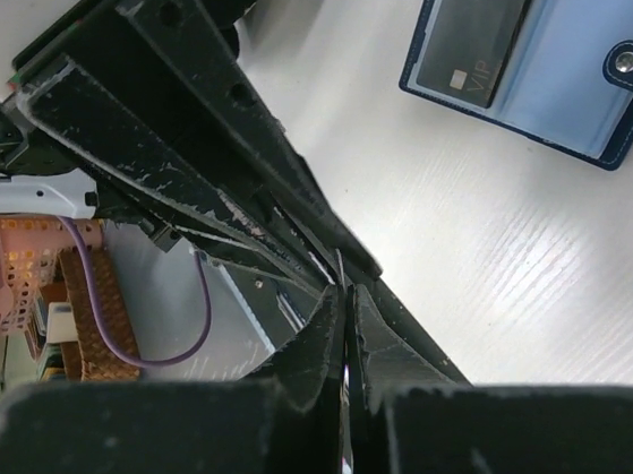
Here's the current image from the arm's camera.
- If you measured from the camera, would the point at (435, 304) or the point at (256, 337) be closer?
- the point at (435, 304)
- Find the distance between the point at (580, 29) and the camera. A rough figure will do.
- ~10in
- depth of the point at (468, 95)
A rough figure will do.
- ~12in
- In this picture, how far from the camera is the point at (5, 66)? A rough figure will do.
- ~6in
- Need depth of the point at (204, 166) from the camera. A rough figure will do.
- ~7in
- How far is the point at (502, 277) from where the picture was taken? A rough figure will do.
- ~12in
